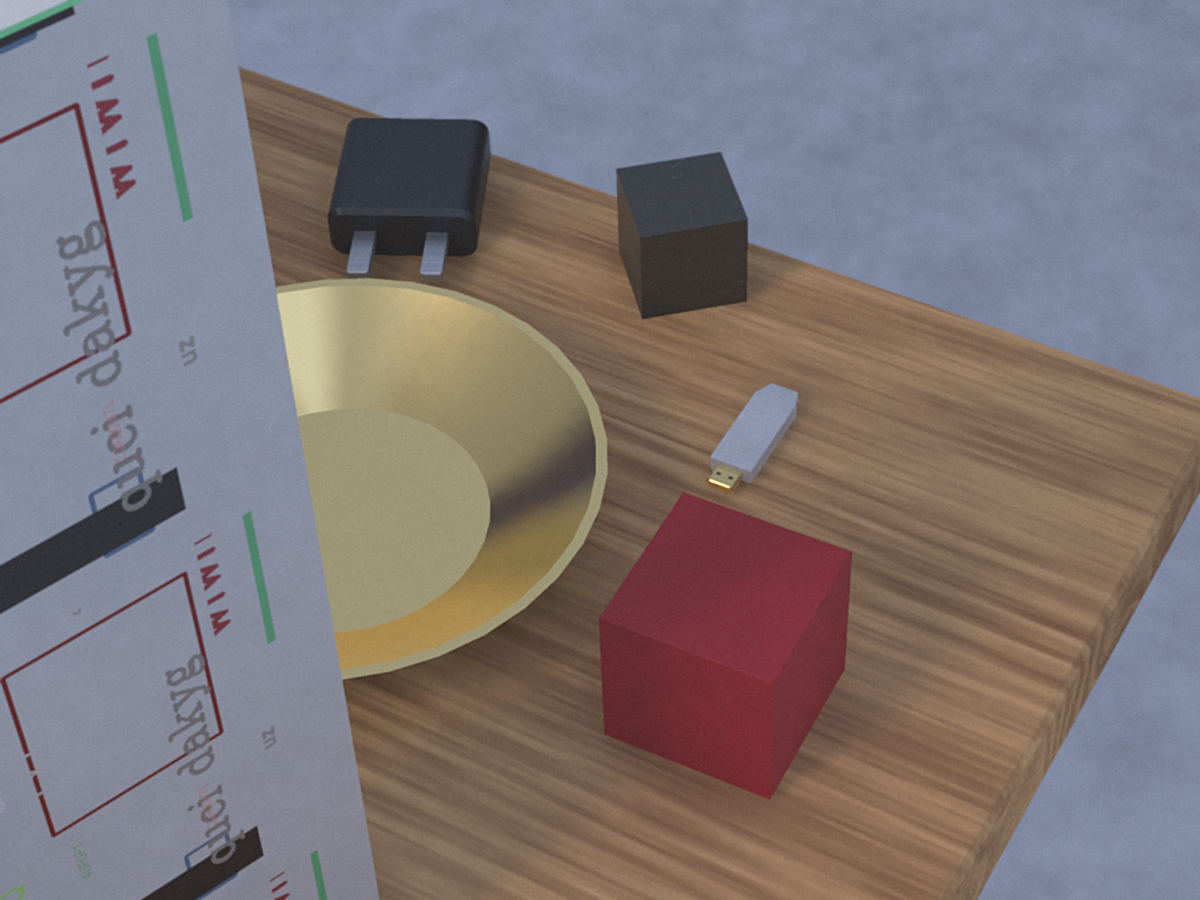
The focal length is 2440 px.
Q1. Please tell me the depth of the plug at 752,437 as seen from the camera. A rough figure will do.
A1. roughly 68 centimetres

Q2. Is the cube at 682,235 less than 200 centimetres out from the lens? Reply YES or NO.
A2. YES

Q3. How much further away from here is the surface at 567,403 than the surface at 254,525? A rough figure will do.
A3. roughly 22 centimetres

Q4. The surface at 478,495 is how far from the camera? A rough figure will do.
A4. roughly 67 centimetres

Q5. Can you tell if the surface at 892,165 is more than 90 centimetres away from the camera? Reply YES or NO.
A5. YES

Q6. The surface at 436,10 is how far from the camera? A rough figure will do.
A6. roughly 222 centimetres

